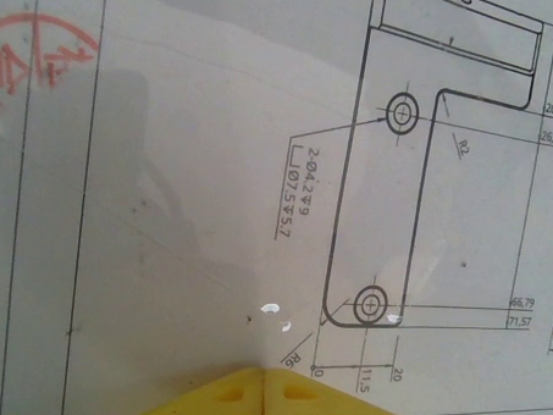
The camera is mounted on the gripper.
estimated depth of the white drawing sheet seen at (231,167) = 8 cm
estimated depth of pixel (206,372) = 9 cm
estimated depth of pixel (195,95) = 8 cm
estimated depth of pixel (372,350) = 10 cm
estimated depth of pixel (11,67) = 7 cm
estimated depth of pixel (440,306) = 10 cm
